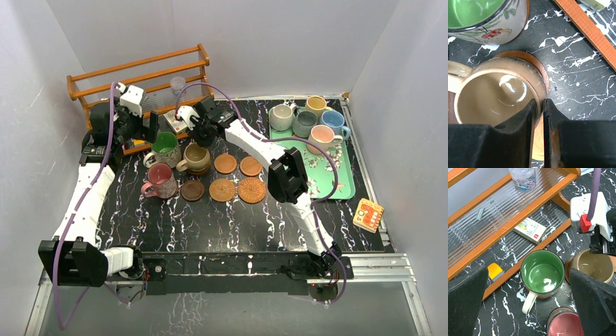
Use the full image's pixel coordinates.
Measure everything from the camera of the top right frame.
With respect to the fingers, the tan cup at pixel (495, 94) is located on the left.
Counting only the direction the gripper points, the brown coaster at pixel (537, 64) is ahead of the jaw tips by 3.2 in.
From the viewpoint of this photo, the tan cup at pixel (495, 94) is 7.3 in away.
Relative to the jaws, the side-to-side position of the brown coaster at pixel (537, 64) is 0.3 in to the left.
